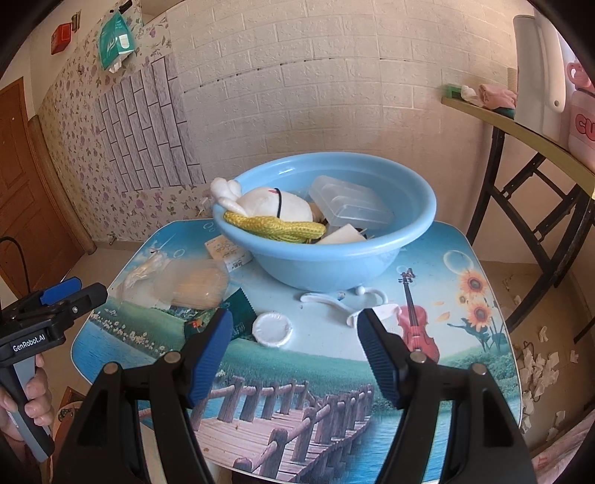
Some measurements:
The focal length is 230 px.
<question>What distance separates the white plush toy at (275, 209) from the camera? [mm]</question>
<answer>roughly 202 millimetres</answer>
<question>What distance separates the green snack packet at (243, 310) from the camera? [mm]</question>
<answer>roughly 231 millimetres</answer>
<question>What distance separates the round white lid at (272, 330) from the camera? [mm]</question>
<answer>roughly 209 millimetres</answer>
<question>What distance separates the white hook at (335, 302) from the camera? [mm]</question>
<answer>roughly 230 millimetres</answer>
<question>What distance separates pixel (402, 248) from the camera? [mm]</question>
<answer>roughly 289 millimetres</answer>
<question>What distance separates pixel (263, 180) from the camera? [mm]</question>
<answer>roughly 328 millimetres</answer>
<question>Say which is nearer to the lens: pixel (339, 367) or pixel (428, 82).</question>
<answer>pixel (339, 367)</answer>
